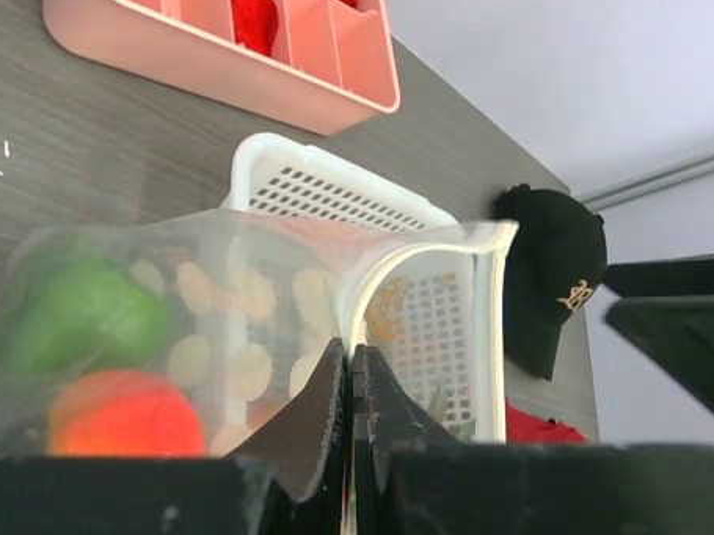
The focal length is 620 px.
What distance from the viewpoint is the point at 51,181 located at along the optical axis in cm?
40.8

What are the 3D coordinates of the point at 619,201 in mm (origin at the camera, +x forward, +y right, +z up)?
(1070, 460, 116)

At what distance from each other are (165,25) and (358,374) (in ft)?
1.209

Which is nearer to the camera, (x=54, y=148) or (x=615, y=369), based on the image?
(x=54, y=148)

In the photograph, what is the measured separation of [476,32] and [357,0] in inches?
8.71

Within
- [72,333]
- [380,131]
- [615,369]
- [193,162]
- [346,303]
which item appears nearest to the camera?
[346,303]

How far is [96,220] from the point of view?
425 mm

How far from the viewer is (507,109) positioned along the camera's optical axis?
0.919m

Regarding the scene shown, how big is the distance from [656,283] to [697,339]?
0.088 metres

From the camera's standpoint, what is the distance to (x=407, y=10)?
759 millimetres

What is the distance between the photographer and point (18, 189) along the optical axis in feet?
1.283

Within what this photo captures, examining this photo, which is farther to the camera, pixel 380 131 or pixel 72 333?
pixel 380 131

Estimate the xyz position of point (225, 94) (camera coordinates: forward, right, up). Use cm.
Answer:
(51.9, -11.0, 14.4)

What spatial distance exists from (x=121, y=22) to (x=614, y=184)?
905 mm

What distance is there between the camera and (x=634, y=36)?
775mm

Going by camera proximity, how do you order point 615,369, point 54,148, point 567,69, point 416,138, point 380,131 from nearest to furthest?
1. point 54,148
2. point 380,131
3. point 416,138
4. point 567,69
5. point 615,369

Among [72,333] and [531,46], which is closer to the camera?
[72,333]

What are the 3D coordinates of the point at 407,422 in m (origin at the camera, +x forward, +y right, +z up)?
(0.092, 0.008, -0.023)

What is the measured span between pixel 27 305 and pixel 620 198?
985mm

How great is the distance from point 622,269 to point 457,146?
1.649 ft

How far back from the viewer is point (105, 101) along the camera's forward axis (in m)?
0.455

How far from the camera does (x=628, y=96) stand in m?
0.877

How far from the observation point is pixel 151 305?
322 millimetres
